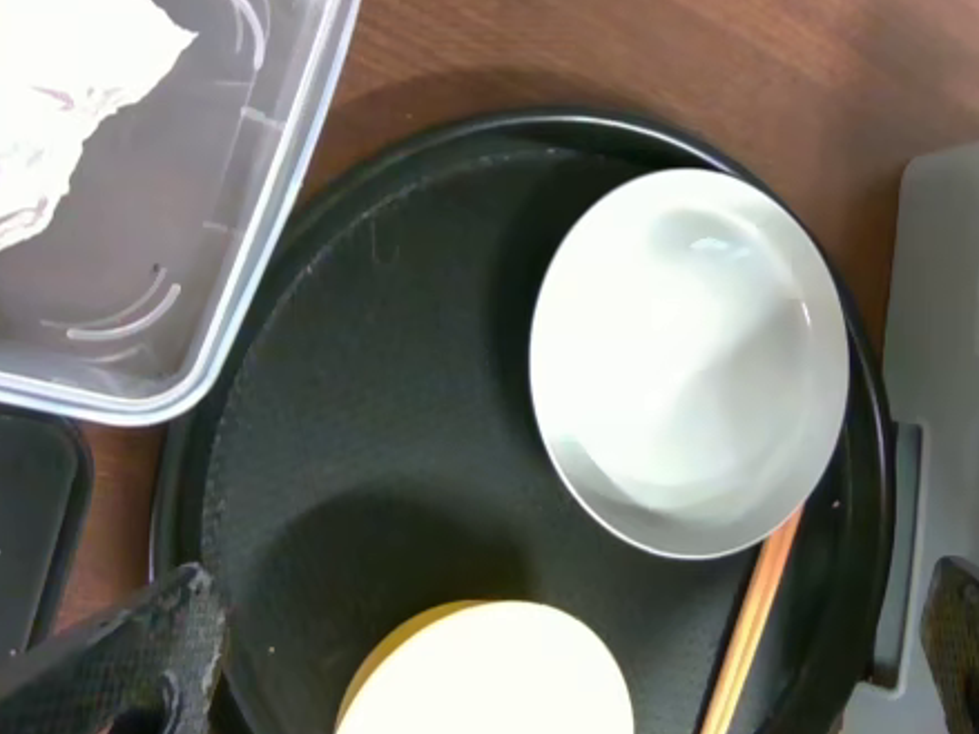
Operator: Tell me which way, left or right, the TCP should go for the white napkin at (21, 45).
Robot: left
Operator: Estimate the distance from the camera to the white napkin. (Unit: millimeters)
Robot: 223
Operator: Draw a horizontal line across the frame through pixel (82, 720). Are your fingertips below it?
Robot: no
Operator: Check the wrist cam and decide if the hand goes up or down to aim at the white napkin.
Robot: up
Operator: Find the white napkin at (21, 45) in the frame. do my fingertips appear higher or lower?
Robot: lower
